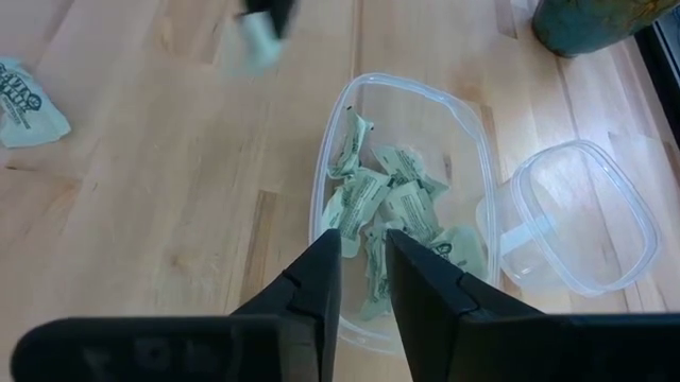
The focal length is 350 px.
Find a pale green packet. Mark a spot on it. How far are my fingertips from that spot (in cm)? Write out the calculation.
Where the fingertips would meet: at (372, 248), depth: about 10.9 cm
Pale green packet: at (400, 162), depth: about 22.6 cm
Ahead = object depth - fingertip depth = 22.6 - 10.9 = 11.7 cm
Right of the fingertips: about 2.9 cm
Down from the fingertips: about -3.5 cm
Distance = sqrt(ahead^2 + right^2 + down^2) = sqrt(11.7^2 + 2.9^2 + (-3.5)^2) = 12.6 cm
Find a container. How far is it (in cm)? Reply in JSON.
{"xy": [579, 232], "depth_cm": 26.4}
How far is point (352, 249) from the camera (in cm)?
19.7
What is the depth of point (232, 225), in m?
0.189
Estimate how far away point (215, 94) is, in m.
0.216
